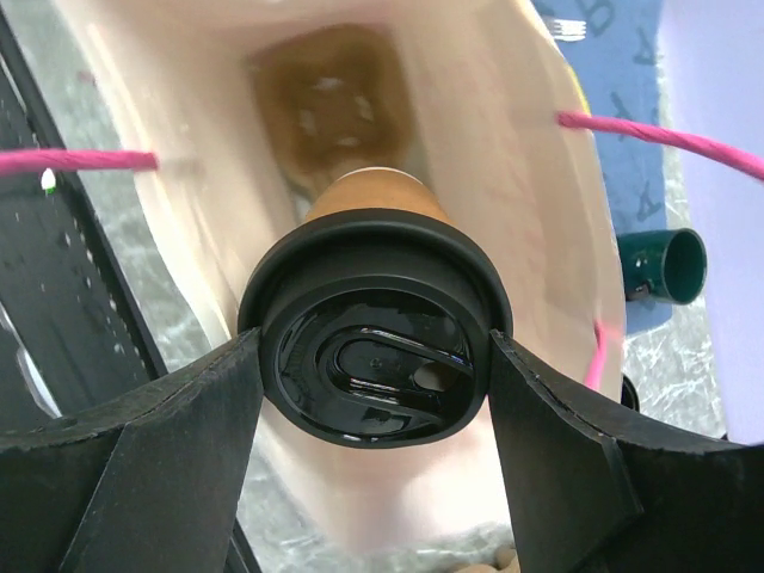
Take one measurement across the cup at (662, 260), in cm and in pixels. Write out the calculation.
Physical span ≈ 8.2 cm
Endpoints: (660, 230), (666, 301)
Span in the image = √((666 - 660)² + (301 - 230)²) = 71 px
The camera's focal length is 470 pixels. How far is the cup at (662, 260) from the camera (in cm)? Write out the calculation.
Depth = focal length × physical span / span in the image = 470 × 8.2 / 71 = 54.3 cm
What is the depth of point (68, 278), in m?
0.329
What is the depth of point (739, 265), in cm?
65.9
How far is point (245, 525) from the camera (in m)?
0.398
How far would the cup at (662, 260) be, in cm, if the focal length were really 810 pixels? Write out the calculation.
Depth = focal length × physical span / span in the image = 810 × 8.2 / 71 = 93.5 cm
